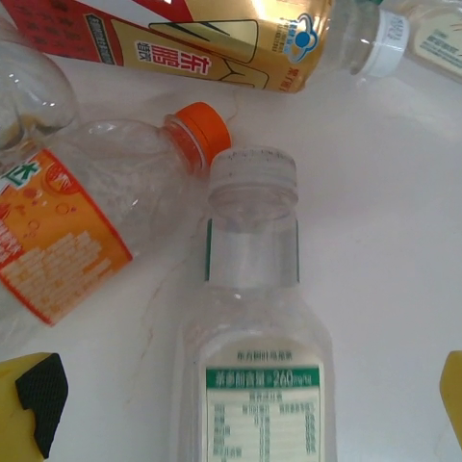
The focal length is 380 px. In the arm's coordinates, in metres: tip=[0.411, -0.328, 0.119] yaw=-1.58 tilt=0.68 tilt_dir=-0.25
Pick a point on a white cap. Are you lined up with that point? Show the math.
White cap: at (390, 43)
Going straight down, the gripper lands at: (232, 356)
Offset right in the image ≈ 0.077 m
Offset up in the image ≈ 0.139 m
Image right, in the arm's axes = (cos(yaw), sin(yaw)) = (cos(-1.58), sin(-1.58)) = (-0.009, -1.000)
Image up, in the arm's axes = (-sin(yaw), cos(yaw)) = (1.000, -0.009)
Move = offset right × image right + offset up × image up = 0.077 × (-0.009, -1.000) + 0.139 × (1.000, -0.009) = (0.138, -0.078) m
Goal = tip + move = (0.411, -0.328) + (0.138, -0.078) = (0.549, -0.406) m
Distance to move = √(0.138² + (-0.078)²) = 0.159 m
Lined up (within 0.02 m)? 0.159 ≥ 0.02, so no
